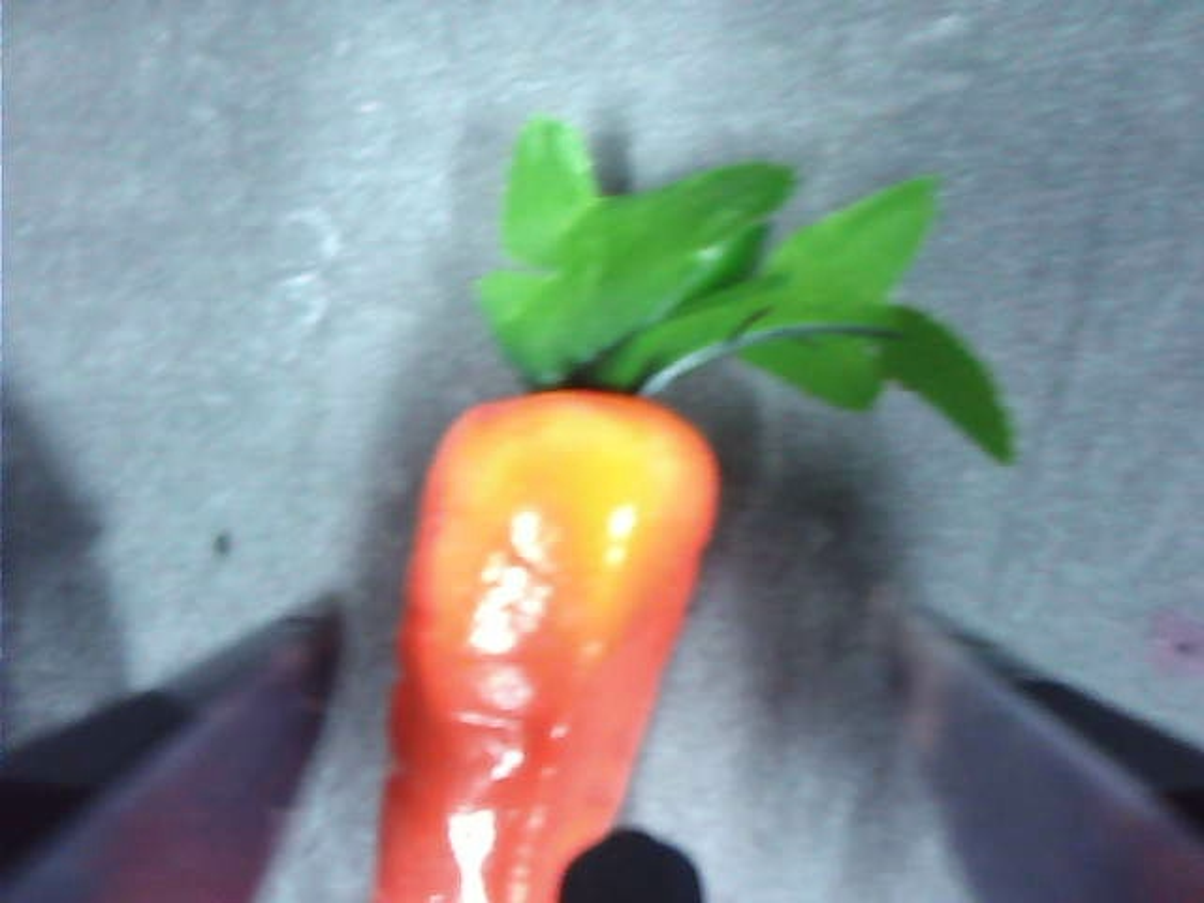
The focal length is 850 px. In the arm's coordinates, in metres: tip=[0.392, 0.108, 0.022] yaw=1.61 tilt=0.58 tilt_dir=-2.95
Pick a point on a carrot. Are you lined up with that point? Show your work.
Carrot: at (546, 642)
Spot straight below the gripper: (616, 612)
Offset right in the picture: about -0.005 m
Offset up in the picture: about -0.004 m
Picture right, in the arm's axes = (cos(yaw), sin(yaw)) = (cos(1.61), sin(1.61)) = (-0.039, 0.999)
Picture up, in the arm's axes = (-sin(yaw), cos(yaw)) = (-0.999, -0.039)
Move = offset right * picture right + offset up * picture up = -0.005 * (-0.039, 0.999) + (-0.004) * (-0.999, -0.039) = (0.004, -0.005) m
New position = tip + move = (0.392, 0.108) + (0.004, -0.005) = (0.396, 0.103) m
Length of the move = sqrt(0.004^2 + (-0.005)^2) = 0.006 m
Lined up (within 0.02 m)? 0.006 < 0.02, so yes
